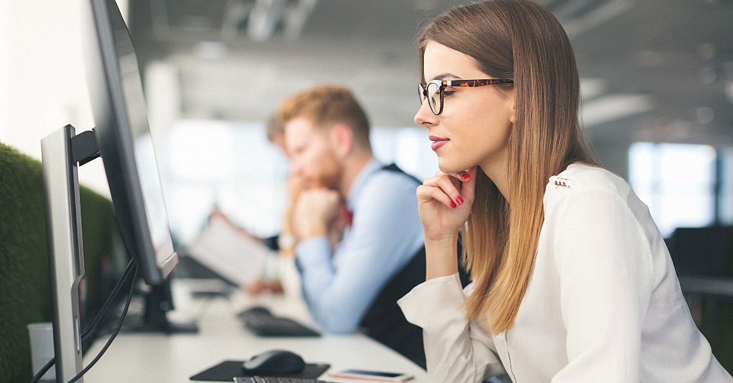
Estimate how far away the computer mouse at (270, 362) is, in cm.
113.8
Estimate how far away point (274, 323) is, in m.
1.816
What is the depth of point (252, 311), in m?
2.203
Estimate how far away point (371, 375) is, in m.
1.188
